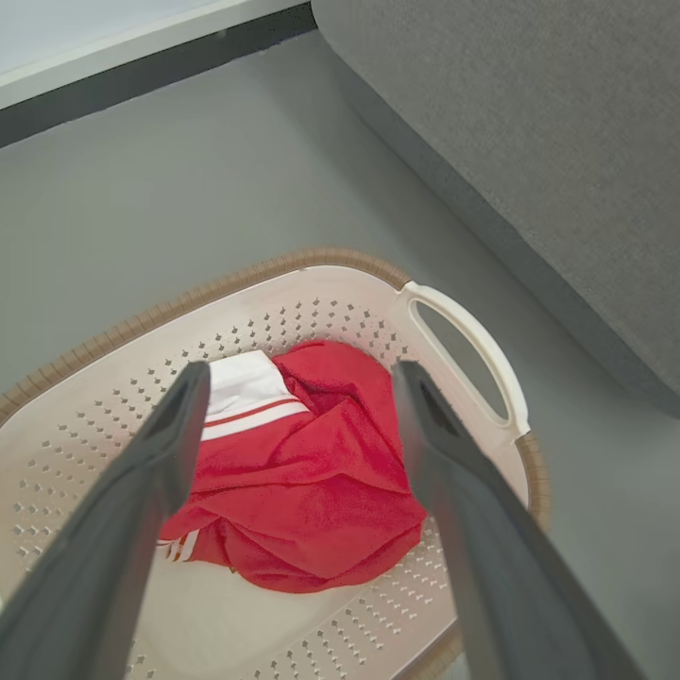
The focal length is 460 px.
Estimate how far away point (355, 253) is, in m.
0.302
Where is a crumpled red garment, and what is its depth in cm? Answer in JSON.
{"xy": [299, 482], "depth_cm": 33.0}
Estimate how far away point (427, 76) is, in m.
0.355
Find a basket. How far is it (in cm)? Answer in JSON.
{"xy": [71, 364], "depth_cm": 25.6}
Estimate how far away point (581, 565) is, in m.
0.382
